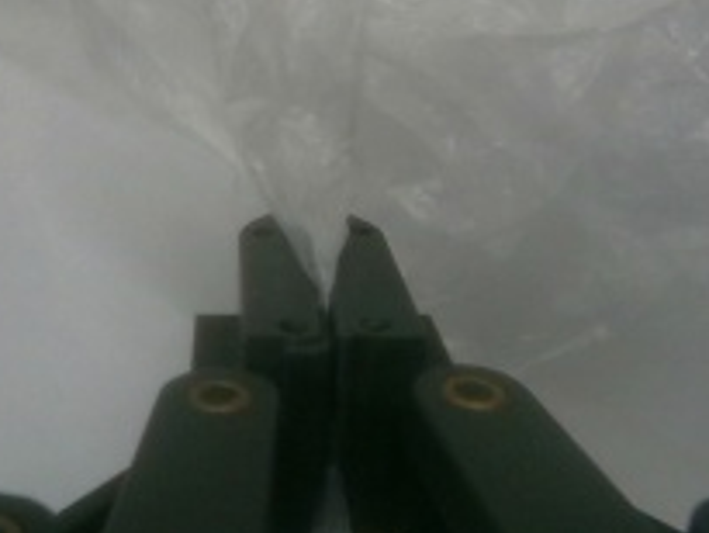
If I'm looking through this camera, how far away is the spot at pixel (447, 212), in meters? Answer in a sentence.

From the viewpoint of this photo, the spot at pixel (447, 212) is 0.152 m away.

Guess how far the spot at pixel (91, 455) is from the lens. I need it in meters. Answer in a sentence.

The estimated depth of the spot at pixel (91, 455) from the camera is 0.137 m.

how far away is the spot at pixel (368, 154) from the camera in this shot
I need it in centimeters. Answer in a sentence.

In this image, the depth of the spot at pixel (368, 154) is roughly 16.1 cm.

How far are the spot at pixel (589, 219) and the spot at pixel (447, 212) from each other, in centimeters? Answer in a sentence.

A straight line from the spot at pixel (589, 219) to the spot at pixel (447, 212) would be 2.6 cm long.

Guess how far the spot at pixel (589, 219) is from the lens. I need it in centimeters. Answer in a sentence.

The spot at pixel (589, 219) is at a depth of 14.8 cm.

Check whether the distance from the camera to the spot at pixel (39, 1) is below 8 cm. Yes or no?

No

